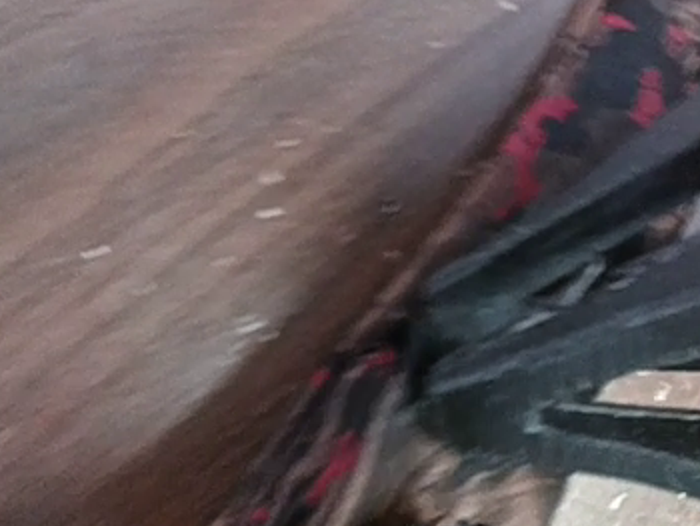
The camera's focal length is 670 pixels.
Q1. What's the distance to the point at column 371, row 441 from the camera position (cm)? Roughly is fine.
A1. 10 cm

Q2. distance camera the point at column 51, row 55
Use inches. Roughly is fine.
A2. 4 in

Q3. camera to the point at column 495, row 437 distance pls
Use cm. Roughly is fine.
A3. 10 cm

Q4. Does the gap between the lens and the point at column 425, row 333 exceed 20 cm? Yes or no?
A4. no

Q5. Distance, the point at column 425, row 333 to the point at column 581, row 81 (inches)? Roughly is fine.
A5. 3 in

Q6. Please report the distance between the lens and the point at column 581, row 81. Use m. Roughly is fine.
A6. 0.15 m

